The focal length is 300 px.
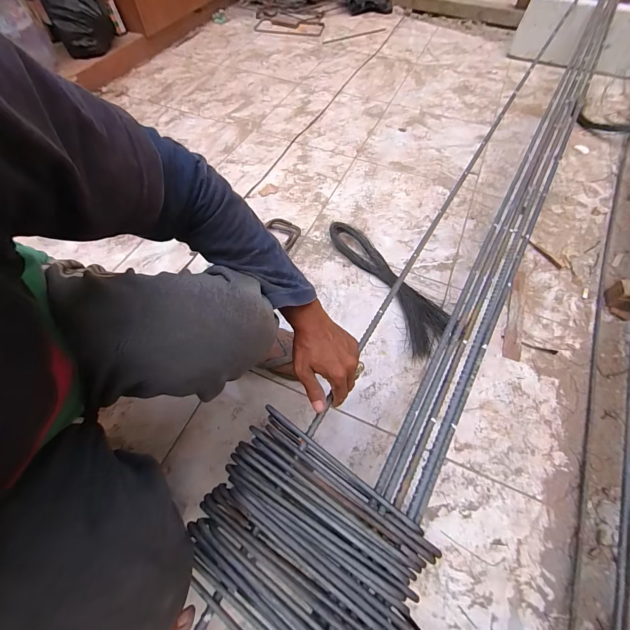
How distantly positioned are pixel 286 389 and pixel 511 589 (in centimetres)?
48.7

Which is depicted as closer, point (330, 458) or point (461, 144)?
point (330, 458)

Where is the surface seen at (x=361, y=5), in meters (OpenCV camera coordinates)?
(0.270, -1.783, 1.737)

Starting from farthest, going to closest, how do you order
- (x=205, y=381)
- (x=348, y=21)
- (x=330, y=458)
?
(x=348, y=21), (x=330, y=458), (x=205, y=381)

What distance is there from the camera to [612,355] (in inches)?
26.59

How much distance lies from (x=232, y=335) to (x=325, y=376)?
0.582 ft

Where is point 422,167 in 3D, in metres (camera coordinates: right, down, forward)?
(0.361, -0.494, 1.014)

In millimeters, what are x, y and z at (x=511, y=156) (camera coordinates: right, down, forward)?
(682, -551, 1047)

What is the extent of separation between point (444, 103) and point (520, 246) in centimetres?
98.3

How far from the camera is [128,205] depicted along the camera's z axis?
229 mm

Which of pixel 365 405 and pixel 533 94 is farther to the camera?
pixel 533 94

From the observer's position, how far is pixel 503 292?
0.533 m

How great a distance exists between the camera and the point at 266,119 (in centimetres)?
117.2

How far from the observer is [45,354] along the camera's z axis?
0.239 metres

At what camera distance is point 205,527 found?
1.157ft

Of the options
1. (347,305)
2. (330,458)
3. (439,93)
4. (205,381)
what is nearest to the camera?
(205,381)

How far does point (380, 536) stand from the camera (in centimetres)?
34.0

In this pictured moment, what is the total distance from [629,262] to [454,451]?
738mm

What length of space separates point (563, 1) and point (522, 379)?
65.50 inches

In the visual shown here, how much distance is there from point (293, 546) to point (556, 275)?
87.0cm

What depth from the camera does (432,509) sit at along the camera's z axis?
52.9 cm

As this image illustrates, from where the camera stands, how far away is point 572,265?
0.800 meters

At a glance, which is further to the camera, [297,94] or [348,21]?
[348,21]
